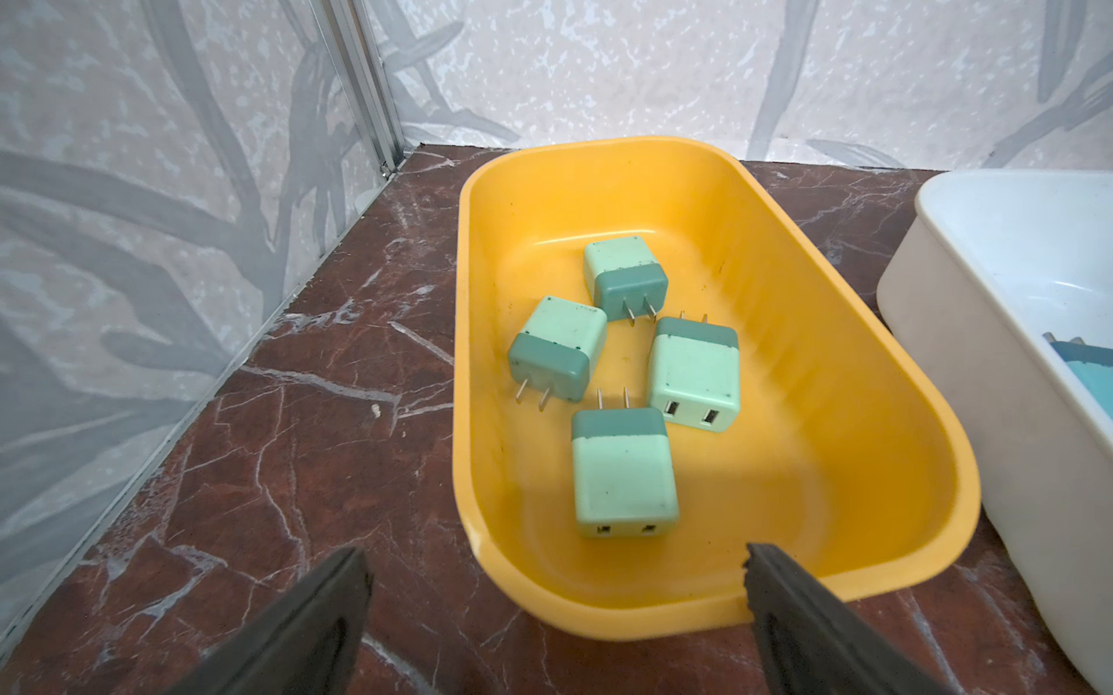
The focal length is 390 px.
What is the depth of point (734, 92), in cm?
35.8
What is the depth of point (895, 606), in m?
0.150
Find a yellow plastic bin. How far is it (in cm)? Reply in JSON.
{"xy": [840, 474], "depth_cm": 16.3}
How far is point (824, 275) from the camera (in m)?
0.168
